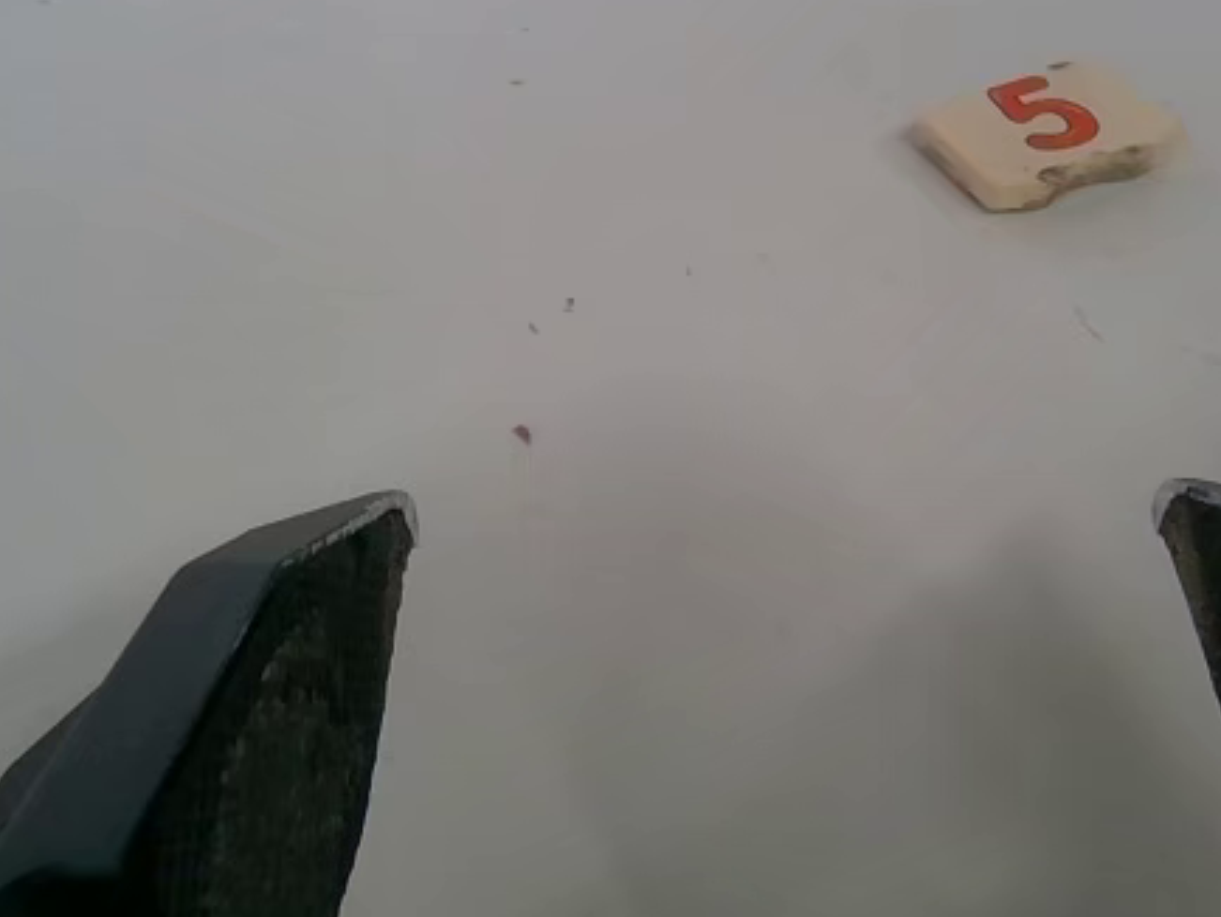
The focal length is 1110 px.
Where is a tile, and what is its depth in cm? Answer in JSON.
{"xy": [1019, 142], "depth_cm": 17.7}
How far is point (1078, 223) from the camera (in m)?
0.170
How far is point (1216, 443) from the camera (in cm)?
13.6
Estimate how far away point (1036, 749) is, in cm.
10.8
